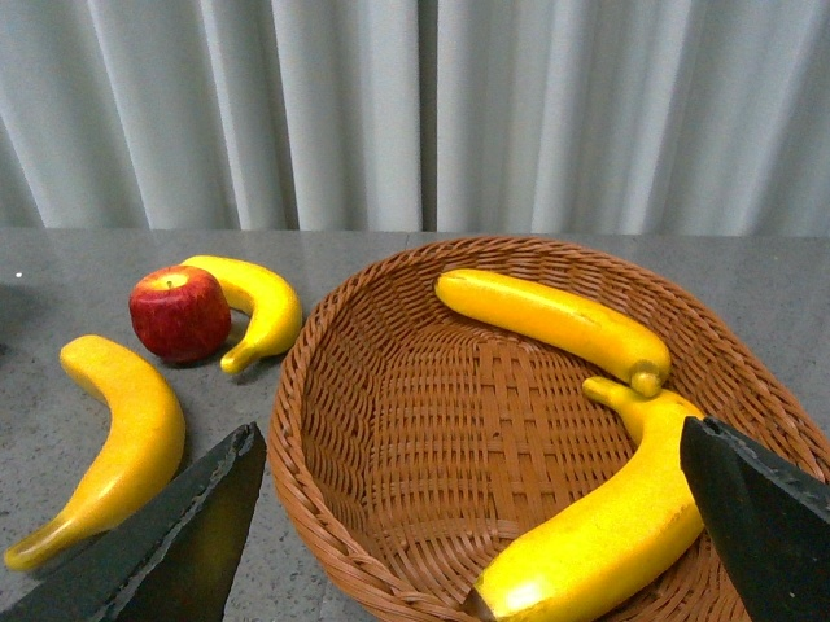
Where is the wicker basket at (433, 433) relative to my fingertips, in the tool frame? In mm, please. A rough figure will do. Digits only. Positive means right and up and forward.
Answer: [2, -145, 157]
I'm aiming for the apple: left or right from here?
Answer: left
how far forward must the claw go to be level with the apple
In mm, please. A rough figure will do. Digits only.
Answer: 239
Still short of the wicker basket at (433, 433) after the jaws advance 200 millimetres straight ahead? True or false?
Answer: False
